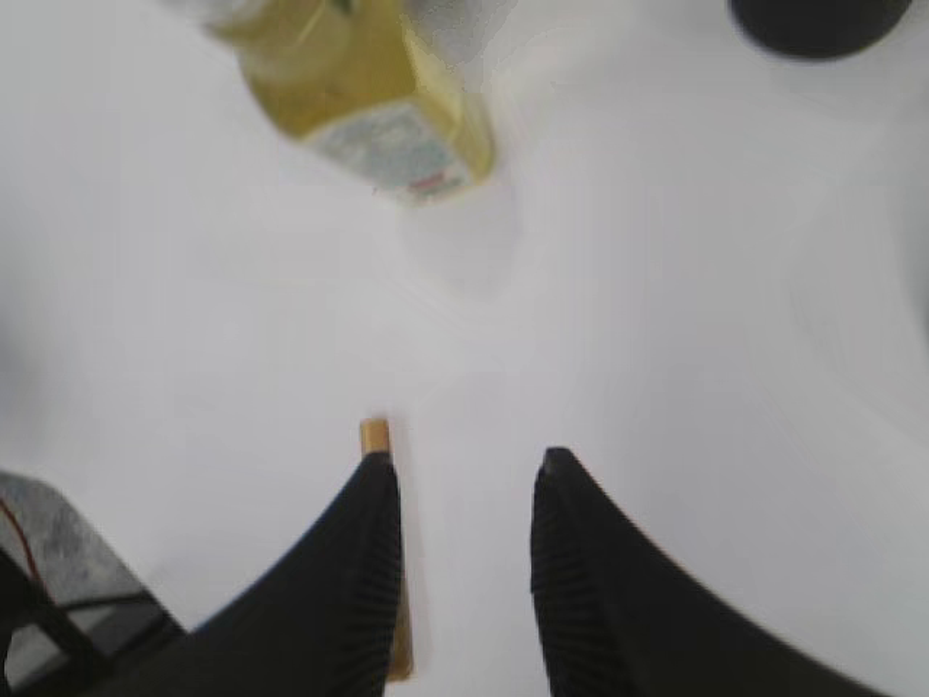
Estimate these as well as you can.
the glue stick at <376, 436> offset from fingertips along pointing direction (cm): 19.9
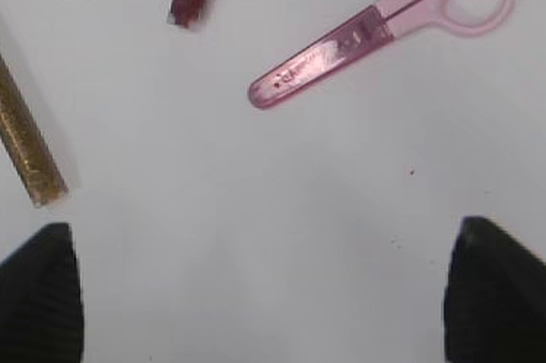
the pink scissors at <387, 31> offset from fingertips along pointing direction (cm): 19.4
